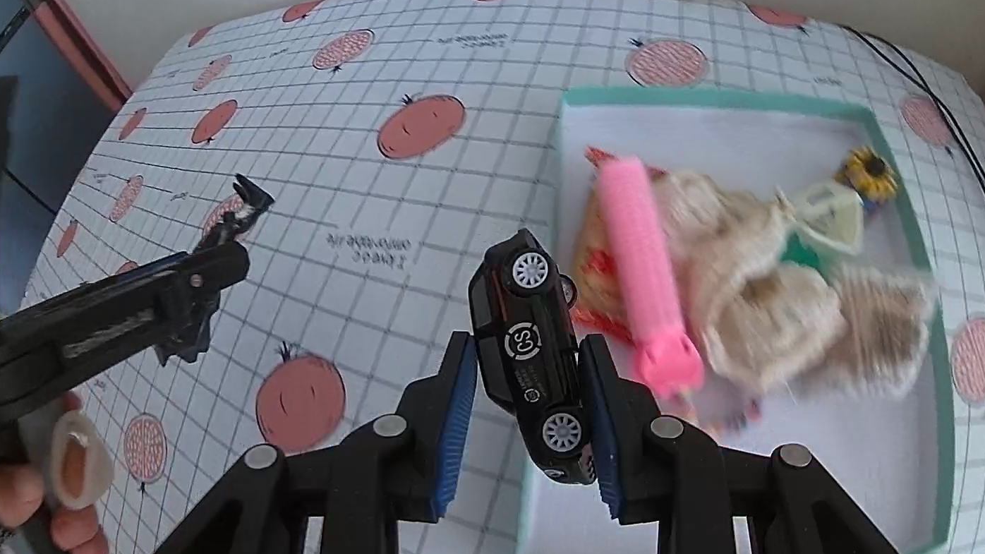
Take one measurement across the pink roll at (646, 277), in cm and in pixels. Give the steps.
Actual size ≈ 2.5 cm
Edges: (618, 285), (673, 270)
Apparent size = √((673 - 618)² + (285 - 270)²) = 57 px
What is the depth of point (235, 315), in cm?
26.9
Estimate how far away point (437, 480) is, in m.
0.068
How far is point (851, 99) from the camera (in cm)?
26.6
